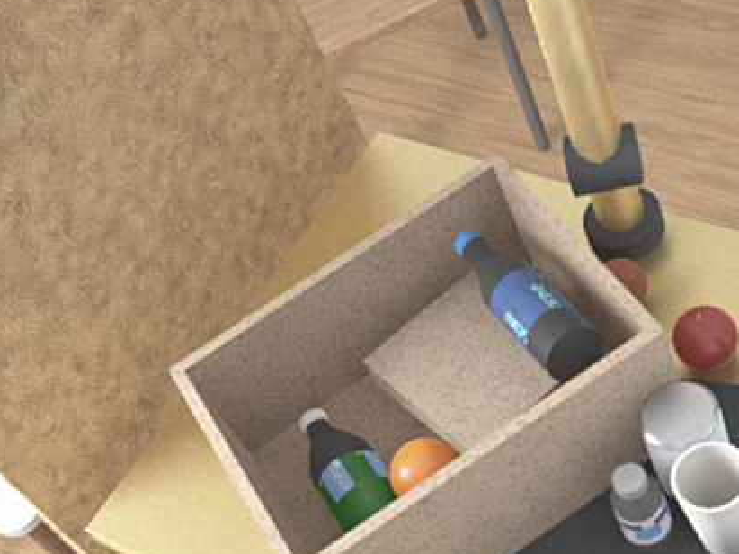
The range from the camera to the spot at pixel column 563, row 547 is 1.38 m.
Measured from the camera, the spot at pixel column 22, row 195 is 1.46 m away.
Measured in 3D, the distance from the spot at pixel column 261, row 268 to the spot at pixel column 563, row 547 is 0.58 m.
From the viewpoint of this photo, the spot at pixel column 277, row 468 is 1.55 m away.
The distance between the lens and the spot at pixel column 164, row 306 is 1.67 m.
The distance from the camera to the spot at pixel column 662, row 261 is 1.55 m.
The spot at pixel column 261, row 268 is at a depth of 1.79 m.
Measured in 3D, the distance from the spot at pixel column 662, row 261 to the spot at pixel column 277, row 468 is 0.47 m.
